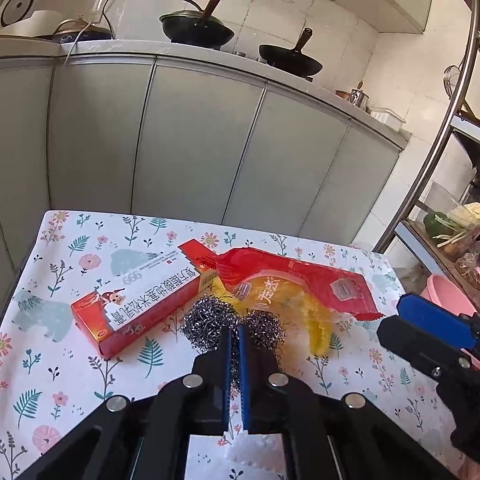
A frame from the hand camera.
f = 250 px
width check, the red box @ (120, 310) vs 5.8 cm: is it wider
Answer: no
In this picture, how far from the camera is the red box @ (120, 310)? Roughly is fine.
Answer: approximately 16 cm
